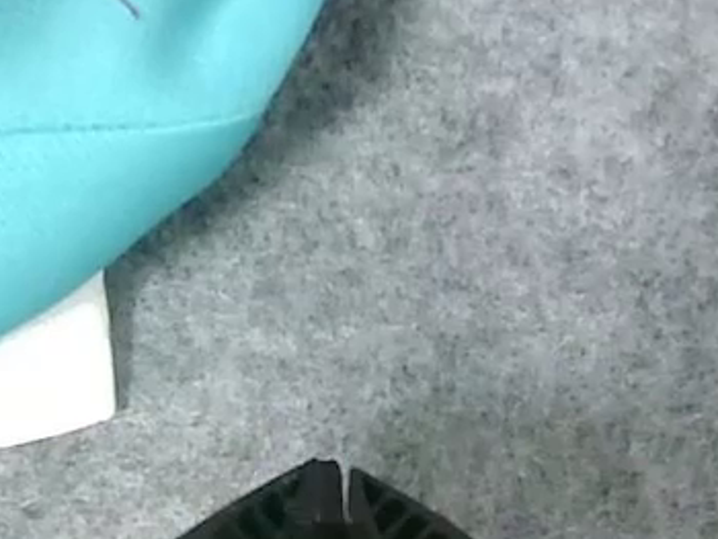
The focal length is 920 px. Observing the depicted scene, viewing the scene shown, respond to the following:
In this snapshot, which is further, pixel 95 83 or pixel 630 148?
pixel 630 148

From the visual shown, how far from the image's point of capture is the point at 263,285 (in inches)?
5.59

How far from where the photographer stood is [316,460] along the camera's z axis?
0.434 ft

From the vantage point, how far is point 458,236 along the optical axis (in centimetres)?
14.0

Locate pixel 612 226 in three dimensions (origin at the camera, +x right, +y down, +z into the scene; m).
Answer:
(0.038, -0.006, 0.137)

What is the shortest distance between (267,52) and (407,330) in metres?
0.046

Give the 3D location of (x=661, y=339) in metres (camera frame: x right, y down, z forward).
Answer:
(0.045, 0.010, 0.134)

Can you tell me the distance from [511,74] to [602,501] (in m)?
0.066

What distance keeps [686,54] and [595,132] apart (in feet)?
0.059

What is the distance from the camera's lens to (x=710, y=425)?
0.429 ft

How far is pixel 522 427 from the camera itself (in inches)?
5.27

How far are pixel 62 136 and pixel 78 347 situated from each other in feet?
0.131

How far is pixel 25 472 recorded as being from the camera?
0.141 metres

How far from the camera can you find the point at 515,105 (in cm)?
14.2

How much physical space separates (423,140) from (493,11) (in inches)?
0.90

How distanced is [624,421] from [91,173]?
8.0 centimetres

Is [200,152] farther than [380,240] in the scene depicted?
No

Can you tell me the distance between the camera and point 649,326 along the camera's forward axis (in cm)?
13.4

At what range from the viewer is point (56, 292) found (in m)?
0.121

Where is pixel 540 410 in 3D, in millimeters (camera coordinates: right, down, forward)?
(27, 21, 134)

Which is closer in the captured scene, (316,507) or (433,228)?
(316,507)
